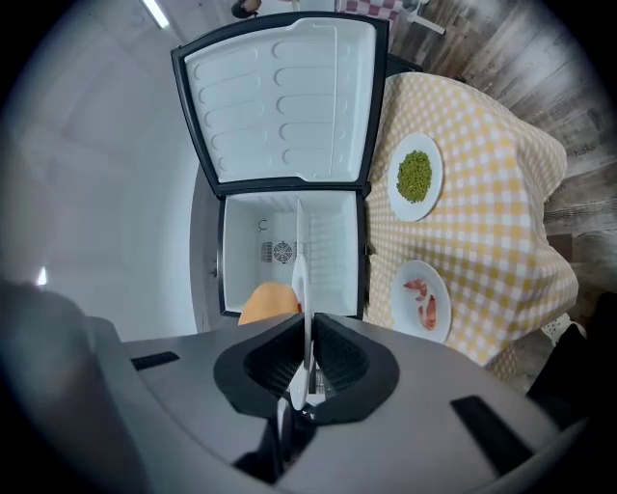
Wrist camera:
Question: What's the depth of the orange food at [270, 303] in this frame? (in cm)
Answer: 13.4 cm

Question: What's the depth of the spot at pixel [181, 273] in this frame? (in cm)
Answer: 122.9 cm

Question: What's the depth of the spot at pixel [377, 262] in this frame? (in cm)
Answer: 38.4 cm

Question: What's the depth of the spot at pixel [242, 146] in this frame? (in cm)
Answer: 30.4 cm

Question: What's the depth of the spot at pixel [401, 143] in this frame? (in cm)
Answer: 21.9 cm

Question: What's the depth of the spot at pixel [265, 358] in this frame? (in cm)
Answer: 6.1 cm

